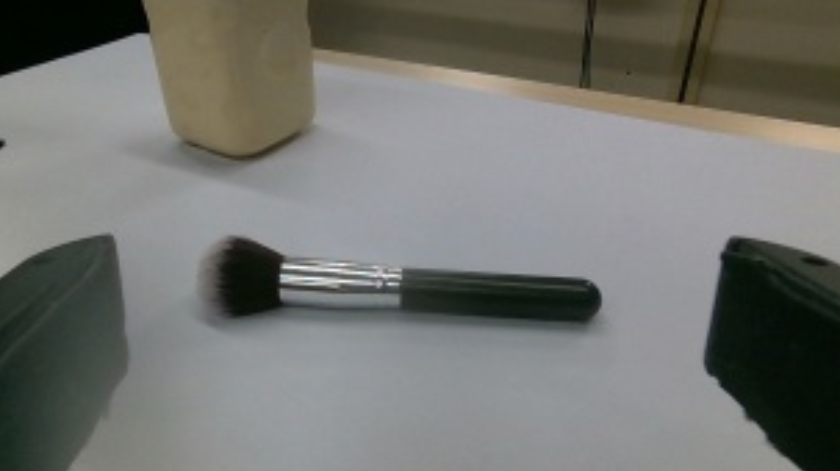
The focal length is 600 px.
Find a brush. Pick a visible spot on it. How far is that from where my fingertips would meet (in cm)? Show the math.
Where the fingertips would meet: at (406, 262), depth ≈ 11.2 cm
Brush: at (256, 281), depth ≈ 25.0 cm
Forward = object depth - fingertip depth = 25.0 - 11.2 = 13.8 cm
Right of the fingertips ≈ -5.1 cm
Down from the fingertips ≈ 1.8 cm
Total distance = sqrt(forward^2 + right^2 + down^2) = sqrt(13.8^2 + (-5.1)^2 + 1.8^2) = 14.8 cm
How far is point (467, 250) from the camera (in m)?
0.289
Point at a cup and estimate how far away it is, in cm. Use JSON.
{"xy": [223, 4], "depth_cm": 33.2}
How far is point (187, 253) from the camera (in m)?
0.300
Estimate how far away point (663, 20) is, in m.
1.336
